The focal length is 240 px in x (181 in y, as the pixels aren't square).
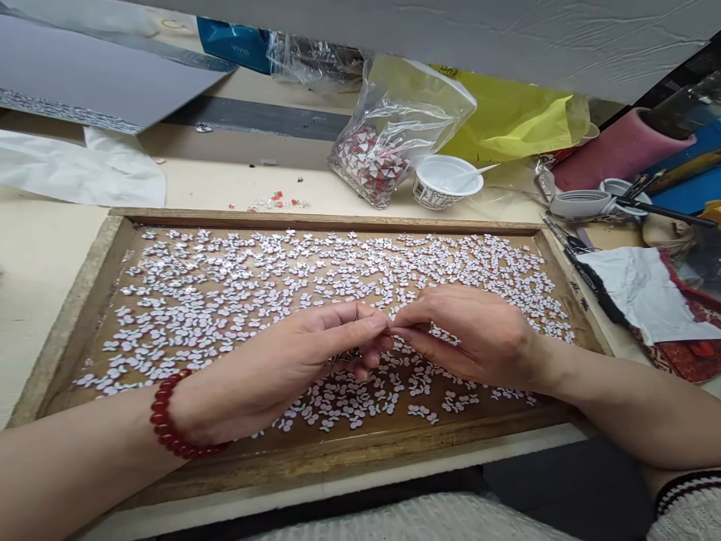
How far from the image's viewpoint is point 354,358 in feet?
0.613

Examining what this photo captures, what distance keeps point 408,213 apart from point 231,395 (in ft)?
0.940

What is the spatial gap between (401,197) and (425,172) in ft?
0.170

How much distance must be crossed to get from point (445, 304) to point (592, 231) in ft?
1.211

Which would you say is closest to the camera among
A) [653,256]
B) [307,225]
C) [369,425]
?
[369,425]

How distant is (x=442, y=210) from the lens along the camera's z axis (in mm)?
318

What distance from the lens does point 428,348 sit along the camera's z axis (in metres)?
0.150

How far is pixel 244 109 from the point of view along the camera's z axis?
1.170ft

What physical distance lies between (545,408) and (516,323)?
17.2cm

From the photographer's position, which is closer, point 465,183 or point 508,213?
point 465,183

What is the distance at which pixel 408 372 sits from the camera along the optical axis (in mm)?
213

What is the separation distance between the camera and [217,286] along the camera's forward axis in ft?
0.749

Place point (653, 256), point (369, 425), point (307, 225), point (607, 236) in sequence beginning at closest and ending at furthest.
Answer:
1. point (369, 425)
2. point (307, 225)
3. point (653, 256)
4. point (607, 236)

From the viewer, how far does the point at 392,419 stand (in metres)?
0.196

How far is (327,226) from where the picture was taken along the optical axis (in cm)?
26.0

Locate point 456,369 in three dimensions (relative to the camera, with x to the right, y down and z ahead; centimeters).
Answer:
(6.1, 8.3, 14.7)

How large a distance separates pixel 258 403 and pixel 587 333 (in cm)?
32.7

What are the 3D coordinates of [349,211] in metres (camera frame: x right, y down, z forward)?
(-0.011, -0.097, 0.293)

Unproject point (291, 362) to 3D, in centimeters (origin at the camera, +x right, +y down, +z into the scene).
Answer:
(-3.4, 6.2, 12.5)

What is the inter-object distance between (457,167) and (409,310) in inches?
10.70

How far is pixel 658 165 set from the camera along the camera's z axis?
0.308 m

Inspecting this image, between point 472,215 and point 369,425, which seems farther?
point 472,215
